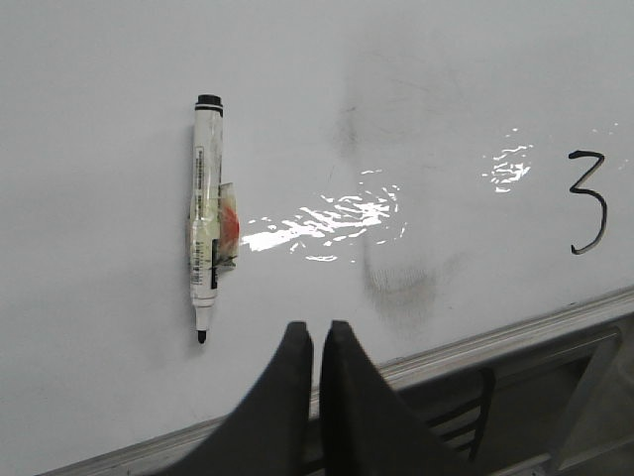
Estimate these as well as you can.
proximity winner the black-tipped white marker at pixel column 206, row 228 vs point column 471, row 268 = black-tipped white marker at pixel column 206, row 228
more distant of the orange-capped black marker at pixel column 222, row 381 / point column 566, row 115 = No orange-capped black marker in view.
point column 325, row 174 depth from viewpoint (centimeters) = 30.6
